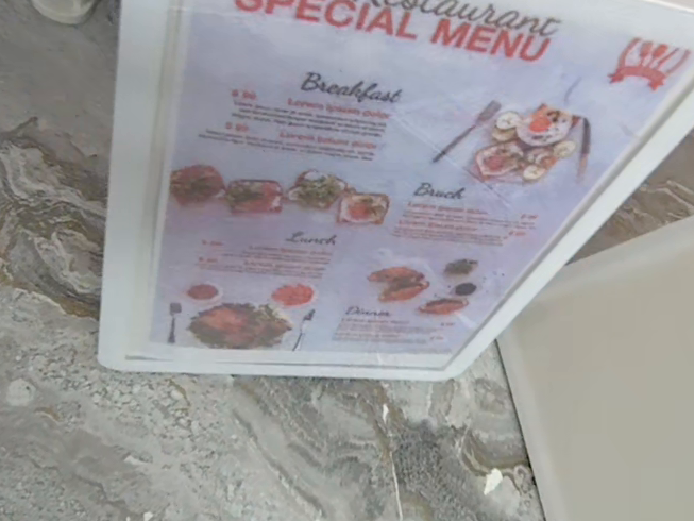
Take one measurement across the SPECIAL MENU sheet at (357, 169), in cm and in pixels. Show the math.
Real size ≈ 13.6 cm
Opposite edges: (167, 143), (584, 202)
Size in the image = √((584 - 167)² + (202 - 143)²) = 421 px
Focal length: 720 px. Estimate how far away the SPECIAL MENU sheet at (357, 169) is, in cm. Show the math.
Depth = focal length × real size / size in the image = 720 × 13.6 / 421 = 23.3 cm
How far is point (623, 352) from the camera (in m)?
0.311
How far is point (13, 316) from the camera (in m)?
0.299
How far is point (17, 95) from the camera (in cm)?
32.9
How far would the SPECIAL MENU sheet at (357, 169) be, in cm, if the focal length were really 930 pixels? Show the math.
Depth = focal length × real size / size in the image = 930 × 13.6 / 421 = 30.0 cm
